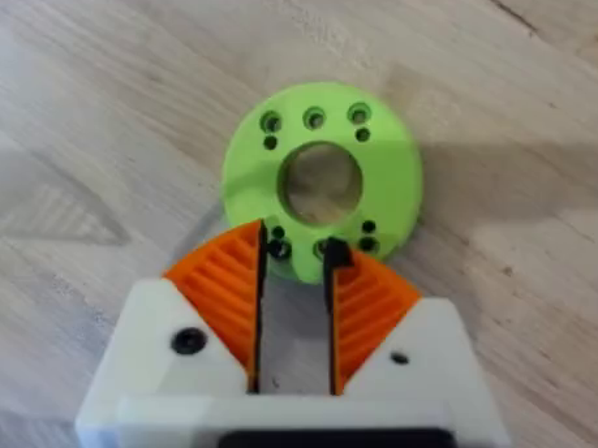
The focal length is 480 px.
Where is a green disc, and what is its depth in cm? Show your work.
Pixel: (244, 176)
Endpoints: (253, 108), (390, 253)
Size in the image = sqrt((390 - 253)**2 + (253 - 108)**2) = 199 px
Actual size ~ 8.5 cm
Depth = focal length * actual size / size in the image = 480 * 8.5 / 199 = 20.5 cm
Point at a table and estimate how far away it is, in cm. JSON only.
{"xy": [20, 99], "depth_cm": 24.1}
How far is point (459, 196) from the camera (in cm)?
21.8
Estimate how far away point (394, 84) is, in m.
0.218
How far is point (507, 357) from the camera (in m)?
0.221
